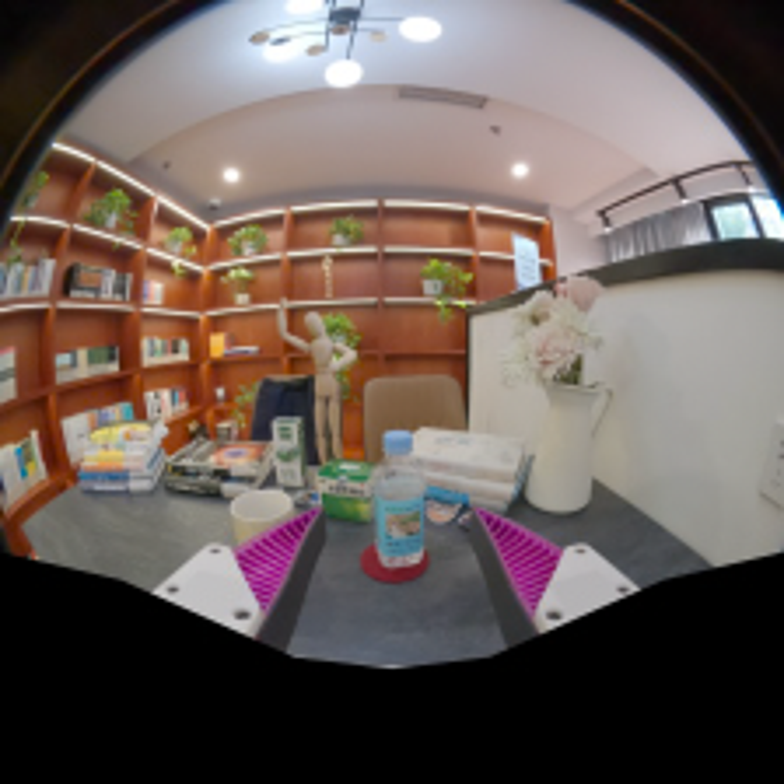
the white vase at 561,477 vs the bottle at 397,484, which is further away
Answer in a sentence.
The white vase is farther.
Confirm or deny: the bottle at 397,484 is wider than 2 centimeters. Reply YES or NO.
YES.
